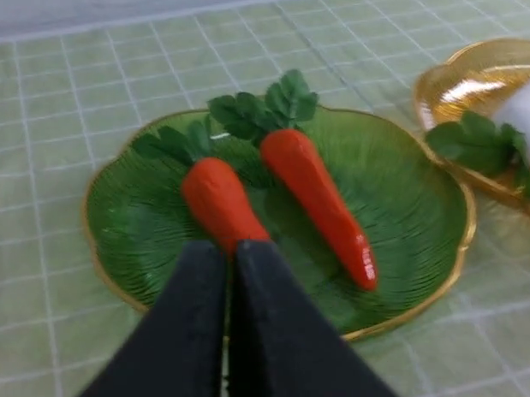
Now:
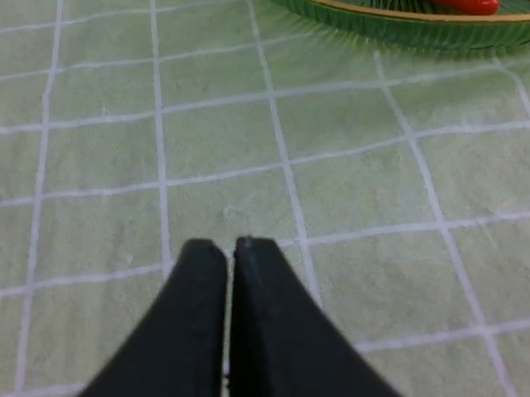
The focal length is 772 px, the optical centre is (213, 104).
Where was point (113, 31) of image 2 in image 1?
[18, 343]
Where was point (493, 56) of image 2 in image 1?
hidden
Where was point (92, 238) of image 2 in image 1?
out of view
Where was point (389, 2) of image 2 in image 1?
hidden
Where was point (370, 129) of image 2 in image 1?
out of view
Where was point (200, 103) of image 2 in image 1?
out of view
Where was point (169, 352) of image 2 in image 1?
on the gripper
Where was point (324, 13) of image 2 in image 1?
hidden
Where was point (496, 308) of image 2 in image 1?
out of view
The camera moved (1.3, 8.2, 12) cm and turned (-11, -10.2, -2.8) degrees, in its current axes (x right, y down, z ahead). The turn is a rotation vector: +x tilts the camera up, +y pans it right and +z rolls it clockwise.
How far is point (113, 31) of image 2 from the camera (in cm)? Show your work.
In image 1: (18, 343)
Lens distortion: small
Corrected for the turn = (18, 343) rotated by (11, 10.2, 2.8) degrees = (157, 177)
Shift in y = 177 - 31 = 146 px
Pixels from centre = 177 - 104 = 73 px
Depth = (focal length * move down - pixels from centre * move ahead) / shift = (772 * 8.2 - 73 * 12) / 146 = (6330.4 - 876) / 146 = 5454.4 / 146 = 37.4 cm
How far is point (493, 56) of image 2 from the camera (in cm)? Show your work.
In image 1: hidden, so can't triangulate
Depth ~ 32.7 cm
